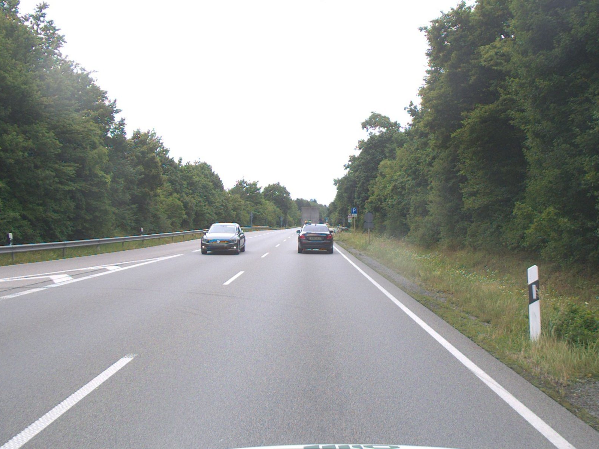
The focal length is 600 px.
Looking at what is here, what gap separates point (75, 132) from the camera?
34535mm

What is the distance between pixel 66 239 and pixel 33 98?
26.8 ft

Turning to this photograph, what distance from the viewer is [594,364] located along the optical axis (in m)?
6.37

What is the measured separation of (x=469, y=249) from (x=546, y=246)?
34.5ft

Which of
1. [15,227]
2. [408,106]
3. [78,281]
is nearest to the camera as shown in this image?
[78,281]

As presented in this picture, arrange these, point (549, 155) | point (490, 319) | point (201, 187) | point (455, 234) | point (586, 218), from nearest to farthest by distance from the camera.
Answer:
1. point (490, 319)
2. point (586, 218)
3. point (549, 155)
4. point (455, 234)
5. point (201, 187)

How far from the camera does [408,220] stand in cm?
4658

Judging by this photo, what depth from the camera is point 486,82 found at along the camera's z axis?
24.0 m

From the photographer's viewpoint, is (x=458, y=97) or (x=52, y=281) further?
(x=458, y=97)

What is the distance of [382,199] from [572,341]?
55.3 metres

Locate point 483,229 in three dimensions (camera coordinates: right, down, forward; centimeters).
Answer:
(785, 22, 2554)

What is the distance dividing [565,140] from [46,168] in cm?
2702

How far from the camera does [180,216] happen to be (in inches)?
2678

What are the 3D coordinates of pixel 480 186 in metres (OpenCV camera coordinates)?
(7.44, -1.50, 24.53)

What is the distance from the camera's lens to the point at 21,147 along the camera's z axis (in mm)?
29694

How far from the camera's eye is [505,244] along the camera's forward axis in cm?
2258

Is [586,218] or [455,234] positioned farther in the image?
[455,234]

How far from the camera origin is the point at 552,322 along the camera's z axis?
7544 mm

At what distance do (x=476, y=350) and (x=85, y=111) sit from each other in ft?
112

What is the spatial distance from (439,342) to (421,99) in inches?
705

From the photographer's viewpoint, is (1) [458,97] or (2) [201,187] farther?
(2) [201,187]

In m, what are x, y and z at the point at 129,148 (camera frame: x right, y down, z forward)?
(-14.68, -6.26, 52.79)

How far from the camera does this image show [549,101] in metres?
14.6
